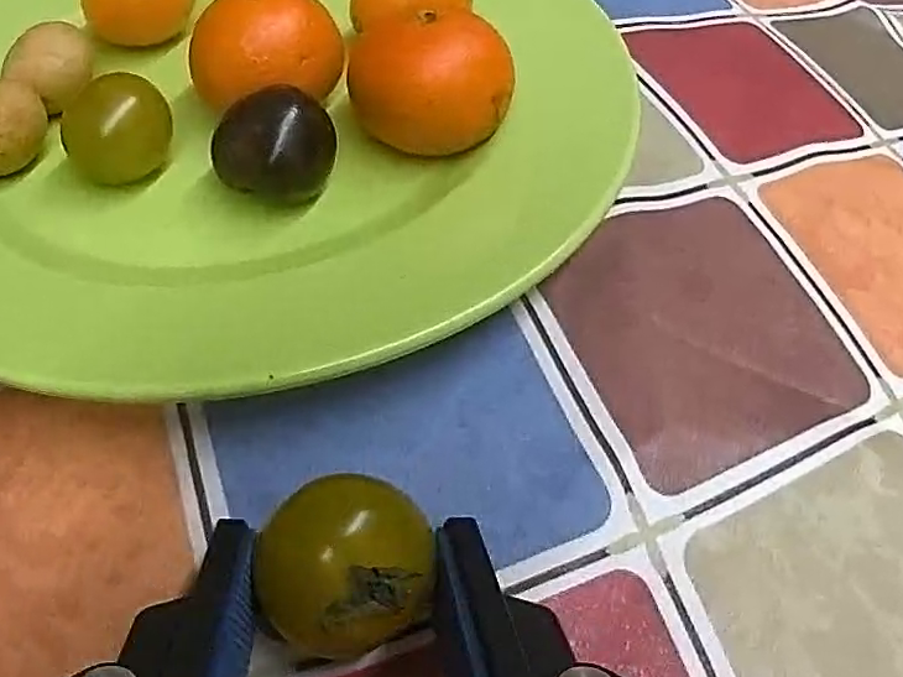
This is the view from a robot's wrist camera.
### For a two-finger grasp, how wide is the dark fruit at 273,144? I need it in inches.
1.1 inches

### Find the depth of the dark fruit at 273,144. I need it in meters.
0.162 meters

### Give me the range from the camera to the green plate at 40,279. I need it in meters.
0.156 meters

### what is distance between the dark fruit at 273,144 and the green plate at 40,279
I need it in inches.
2.3 inches

